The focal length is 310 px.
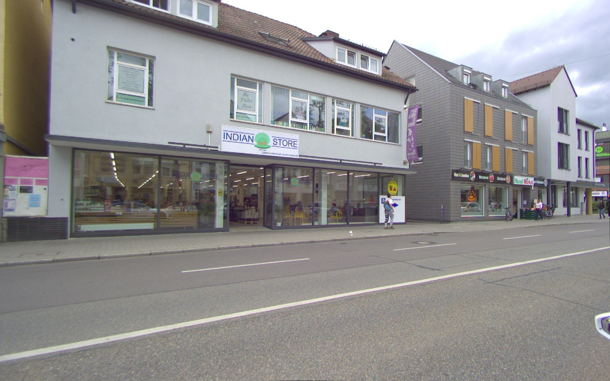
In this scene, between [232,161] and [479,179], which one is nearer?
[232,161]

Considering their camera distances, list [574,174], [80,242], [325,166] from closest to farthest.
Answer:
[80,242] → [325,166] → [574,174]

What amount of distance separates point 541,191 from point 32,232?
133 ft

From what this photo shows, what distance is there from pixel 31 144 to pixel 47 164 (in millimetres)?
4271

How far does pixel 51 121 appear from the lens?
407 inches

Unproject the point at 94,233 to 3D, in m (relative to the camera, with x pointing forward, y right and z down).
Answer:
(11.00, -7.48, 1.39)

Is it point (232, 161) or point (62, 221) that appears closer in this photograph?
point (62, 221)

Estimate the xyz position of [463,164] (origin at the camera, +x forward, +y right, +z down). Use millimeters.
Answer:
(21871, 10878, -1927)

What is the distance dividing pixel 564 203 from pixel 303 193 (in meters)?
26.7

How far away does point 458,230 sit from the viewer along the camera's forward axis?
49.2 ft

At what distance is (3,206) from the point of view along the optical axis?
31.9ft

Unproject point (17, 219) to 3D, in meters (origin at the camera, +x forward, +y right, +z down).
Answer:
(9.86, -9.12, 0.82)

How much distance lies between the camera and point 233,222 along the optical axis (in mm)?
16248

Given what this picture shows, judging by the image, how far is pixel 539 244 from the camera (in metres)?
9.88

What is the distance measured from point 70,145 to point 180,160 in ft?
17.7

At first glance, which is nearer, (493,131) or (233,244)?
(233,244)

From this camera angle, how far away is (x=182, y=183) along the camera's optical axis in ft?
68.1

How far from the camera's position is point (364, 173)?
2151cm

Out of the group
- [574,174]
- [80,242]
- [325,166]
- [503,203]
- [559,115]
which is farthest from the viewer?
[574,174]

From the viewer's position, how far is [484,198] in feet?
75.1

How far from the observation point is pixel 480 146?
22.7 m

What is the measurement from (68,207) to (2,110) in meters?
3.40

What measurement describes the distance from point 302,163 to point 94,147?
8.51 metres
